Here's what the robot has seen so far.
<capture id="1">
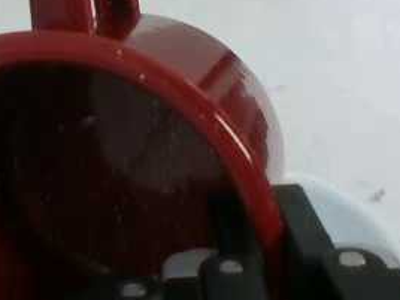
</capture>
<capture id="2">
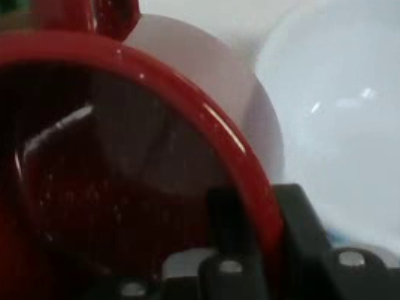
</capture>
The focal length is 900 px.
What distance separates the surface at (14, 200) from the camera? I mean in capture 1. around 24.0 centimeters
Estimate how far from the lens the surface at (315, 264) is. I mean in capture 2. around 16.0 centimeters
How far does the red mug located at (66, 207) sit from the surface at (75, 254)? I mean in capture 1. around 1.4 centimeters
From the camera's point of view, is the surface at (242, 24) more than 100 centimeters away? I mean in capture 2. nope
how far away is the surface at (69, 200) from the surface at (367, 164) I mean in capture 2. around 24.0 centimeters
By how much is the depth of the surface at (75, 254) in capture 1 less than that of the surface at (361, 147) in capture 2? 21.0 centimeters
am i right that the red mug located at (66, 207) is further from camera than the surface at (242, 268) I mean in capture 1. yep
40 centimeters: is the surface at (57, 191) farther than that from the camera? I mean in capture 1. nope
